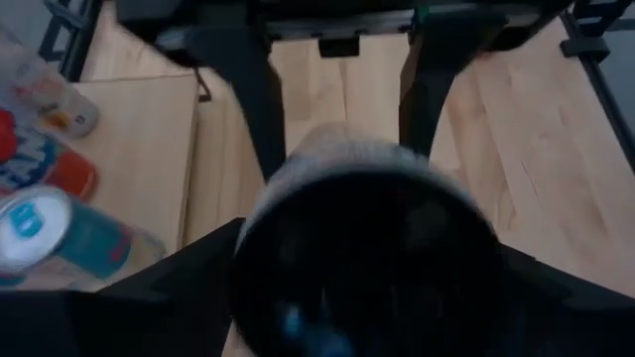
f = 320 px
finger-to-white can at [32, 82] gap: 36.1 cm
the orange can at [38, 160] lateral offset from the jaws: 25.8 cm to the left
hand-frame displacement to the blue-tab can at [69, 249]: 16.8 cm to the left, then 5.3 cm down, then 7.6 cm forward
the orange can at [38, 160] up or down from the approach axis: down
